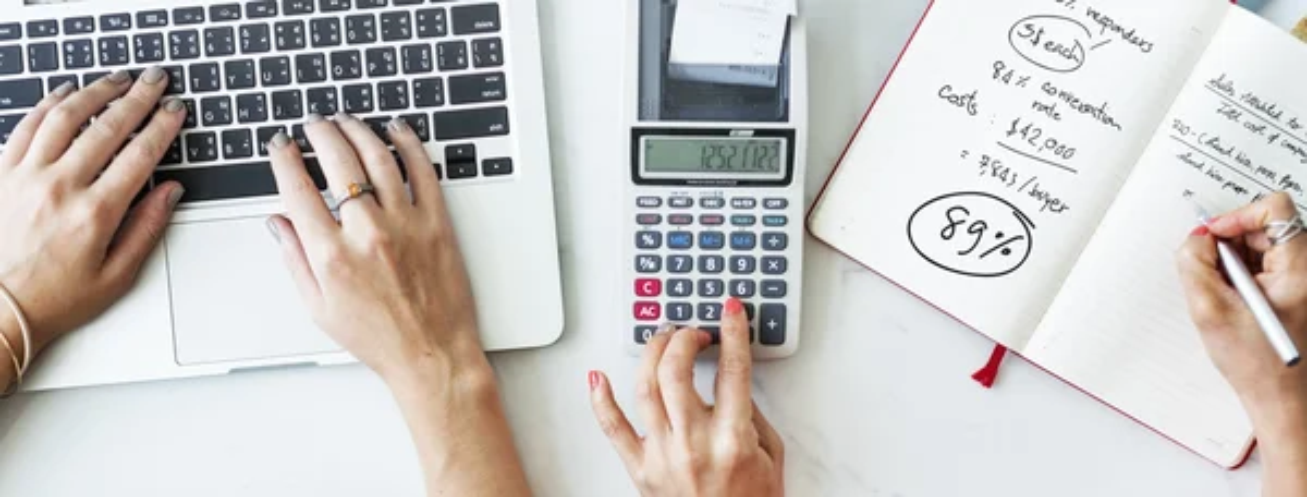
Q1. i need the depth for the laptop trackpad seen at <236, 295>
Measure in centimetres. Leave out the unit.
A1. 98.7

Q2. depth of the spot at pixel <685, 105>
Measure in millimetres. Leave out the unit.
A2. 983

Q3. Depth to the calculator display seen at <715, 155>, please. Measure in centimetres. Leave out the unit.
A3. 97.6

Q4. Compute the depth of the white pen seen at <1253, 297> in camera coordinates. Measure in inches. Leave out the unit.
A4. 36.5

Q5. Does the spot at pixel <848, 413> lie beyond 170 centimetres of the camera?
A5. No

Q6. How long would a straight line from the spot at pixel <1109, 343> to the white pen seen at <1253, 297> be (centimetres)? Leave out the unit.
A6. 8.5

